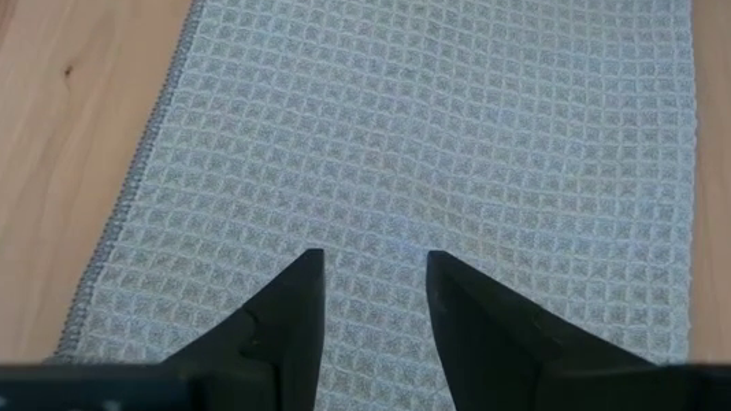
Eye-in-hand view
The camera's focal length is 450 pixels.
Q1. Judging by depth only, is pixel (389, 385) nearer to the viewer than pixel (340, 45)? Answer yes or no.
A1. Yes.

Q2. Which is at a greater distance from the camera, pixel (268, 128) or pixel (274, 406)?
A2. My answer is pixel (268, 128).

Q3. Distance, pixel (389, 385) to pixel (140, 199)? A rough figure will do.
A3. Just about 11 centimetres.

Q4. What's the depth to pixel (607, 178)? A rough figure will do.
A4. About 17 centimetres.

